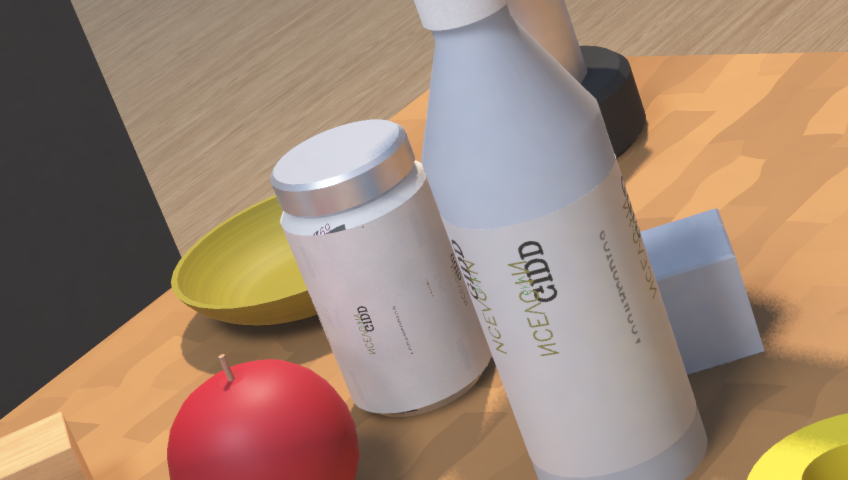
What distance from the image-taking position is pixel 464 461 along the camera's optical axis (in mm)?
779

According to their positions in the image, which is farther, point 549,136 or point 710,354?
point 710,354

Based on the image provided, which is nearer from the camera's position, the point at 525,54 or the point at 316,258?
the point at 525,54

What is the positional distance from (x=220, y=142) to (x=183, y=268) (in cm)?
279.3

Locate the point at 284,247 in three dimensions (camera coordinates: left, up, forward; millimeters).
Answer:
(67, -4, 997)

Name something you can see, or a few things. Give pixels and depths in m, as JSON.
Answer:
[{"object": "jar", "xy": [380, 268], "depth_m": 0.789}]

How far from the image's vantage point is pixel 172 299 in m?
1.007

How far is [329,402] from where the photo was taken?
29.61 inches

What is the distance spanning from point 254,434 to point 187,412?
1.29 inches

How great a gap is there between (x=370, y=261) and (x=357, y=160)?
39 millimetres

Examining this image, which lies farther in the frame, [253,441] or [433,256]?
[433,256]

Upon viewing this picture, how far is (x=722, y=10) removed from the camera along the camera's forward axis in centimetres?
349.0

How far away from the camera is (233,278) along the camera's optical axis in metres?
0.982

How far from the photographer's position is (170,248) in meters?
1.473

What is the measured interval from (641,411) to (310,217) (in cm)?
16.0

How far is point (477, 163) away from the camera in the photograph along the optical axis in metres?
0.664

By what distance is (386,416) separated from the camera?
2.723 ft

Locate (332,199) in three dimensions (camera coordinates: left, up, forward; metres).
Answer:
(0.034, 0.015, 0.779)
